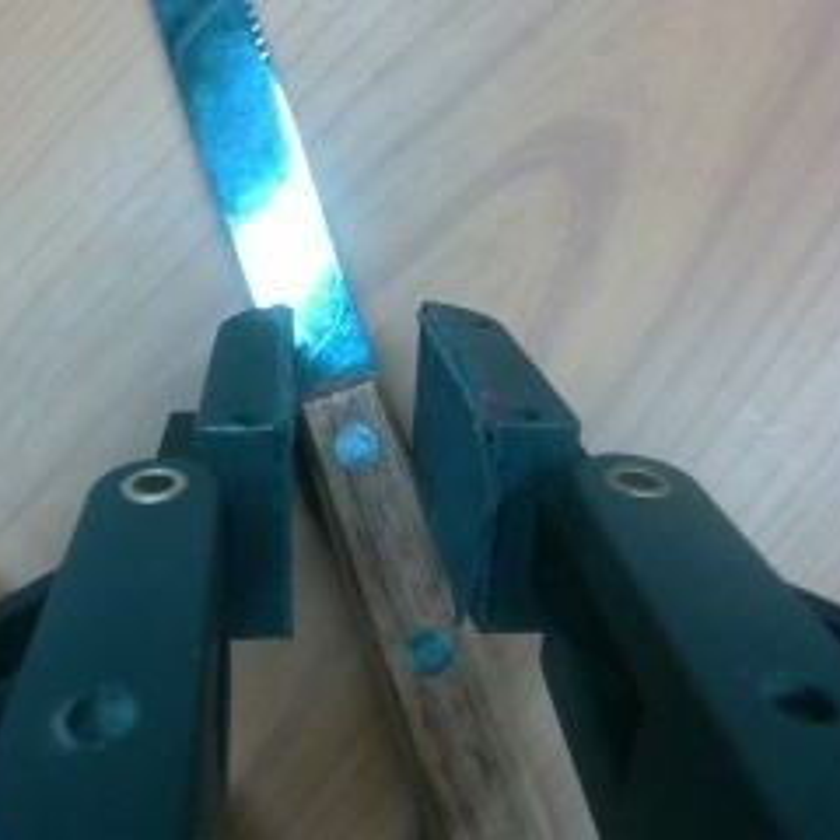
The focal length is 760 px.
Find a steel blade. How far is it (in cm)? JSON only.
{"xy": [246, 131], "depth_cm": 13.8}
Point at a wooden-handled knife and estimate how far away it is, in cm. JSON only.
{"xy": [477, 796], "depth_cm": 10.5}
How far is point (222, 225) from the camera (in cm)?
13.9
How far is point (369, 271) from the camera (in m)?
0.136
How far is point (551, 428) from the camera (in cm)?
8.4
